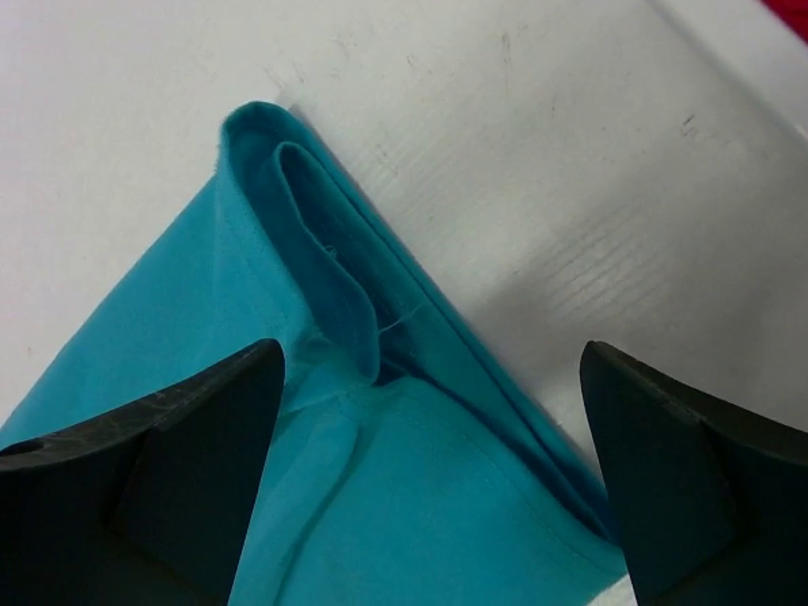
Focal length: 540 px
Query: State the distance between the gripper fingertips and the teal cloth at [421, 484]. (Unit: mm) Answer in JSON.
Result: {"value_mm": 73}
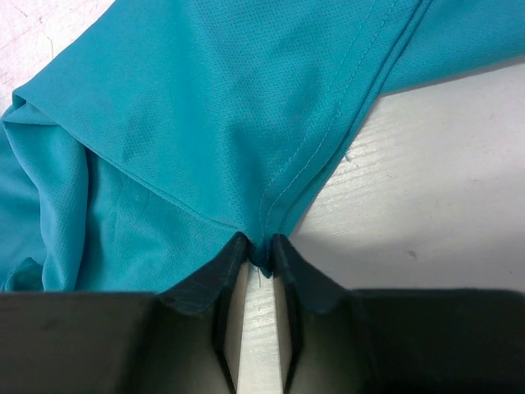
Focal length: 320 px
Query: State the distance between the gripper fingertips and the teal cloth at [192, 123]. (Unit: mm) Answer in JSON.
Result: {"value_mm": 66}
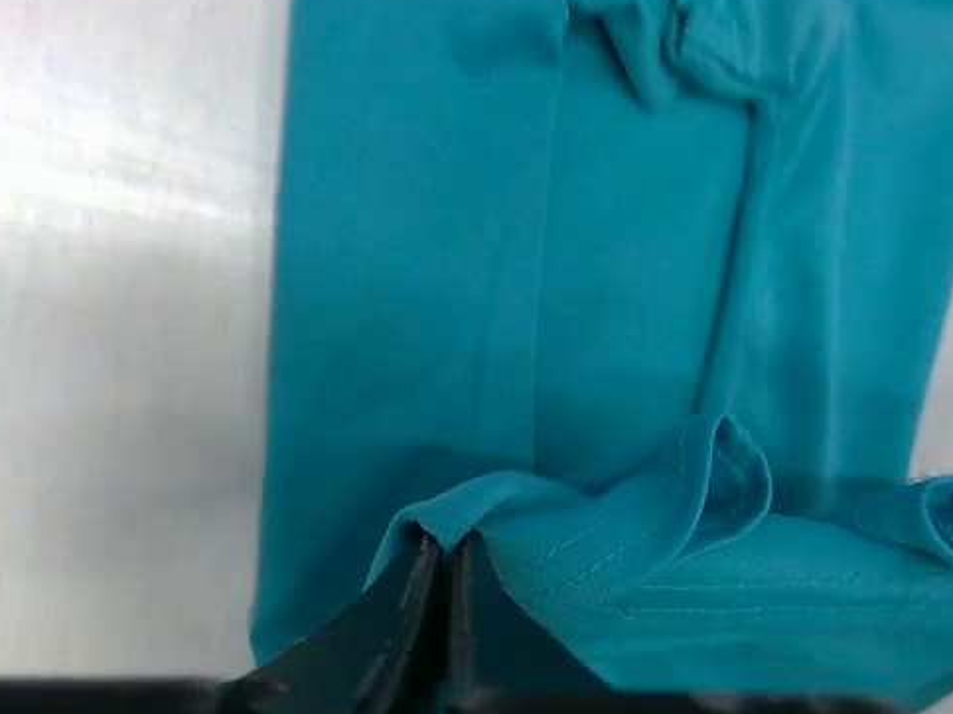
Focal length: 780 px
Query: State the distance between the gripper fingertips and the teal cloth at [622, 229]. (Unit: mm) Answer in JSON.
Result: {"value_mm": 129}
